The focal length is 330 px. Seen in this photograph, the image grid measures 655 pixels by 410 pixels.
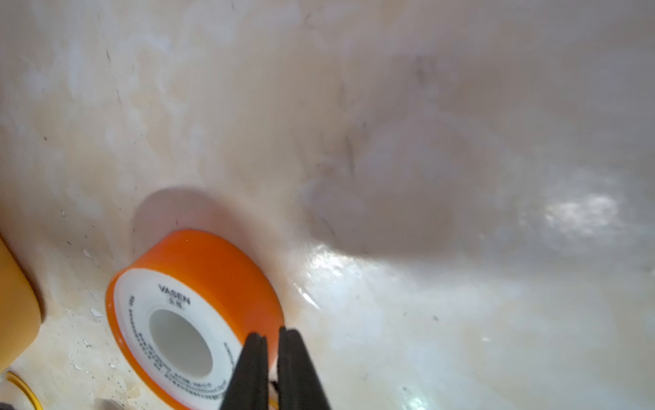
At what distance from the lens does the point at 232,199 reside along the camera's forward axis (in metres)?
0.119

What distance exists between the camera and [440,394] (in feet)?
0.419

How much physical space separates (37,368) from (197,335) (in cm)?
26.3

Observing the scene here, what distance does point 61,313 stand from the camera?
0.662ft

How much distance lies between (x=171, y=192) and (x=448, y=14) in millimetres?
111

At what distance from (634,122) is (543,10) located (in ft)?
0.095

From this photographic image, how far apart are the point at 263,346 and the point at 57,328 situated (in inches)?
8.73

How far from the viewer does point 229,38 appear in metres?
0.093

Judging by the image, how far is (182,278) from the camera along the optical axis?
0.108 meters

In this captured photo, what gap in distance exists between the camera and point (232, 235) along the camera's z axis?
0.414ft

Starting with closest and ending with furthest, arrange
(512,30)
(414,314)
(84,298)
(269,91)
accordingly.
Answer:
1. (512,30)
2. (269,91)
3. (414,314)
4. (84,298)

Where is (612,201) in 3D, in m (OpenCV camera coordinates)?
(0.063, -0.002, 0.087)

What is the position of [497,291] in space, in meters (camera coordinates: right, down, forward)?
(0.046, 0.022, 0.105)

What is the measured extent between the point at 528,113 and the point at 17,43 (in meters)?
0.193

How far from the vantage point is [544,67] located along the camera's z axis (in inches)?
3.06

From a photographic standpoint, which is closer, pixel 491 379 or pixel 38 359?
pixel 491 379

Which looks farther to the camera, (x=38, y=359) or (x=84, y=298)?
(x=38, y=359)

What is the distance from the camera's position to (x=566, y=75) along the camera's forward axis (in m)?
0.078

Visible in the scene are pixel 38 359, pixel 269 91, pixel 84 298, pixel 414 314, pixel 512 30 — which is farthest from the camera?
pixel 38 359

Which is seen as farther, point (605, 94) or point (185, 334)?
point (185, 334)

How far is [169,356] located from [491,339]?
0.116 m

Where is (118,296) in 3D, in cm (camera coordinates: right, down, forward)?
(-8.5, 3.5, 12.3)

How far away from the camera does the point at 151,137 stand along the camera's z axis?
118mm
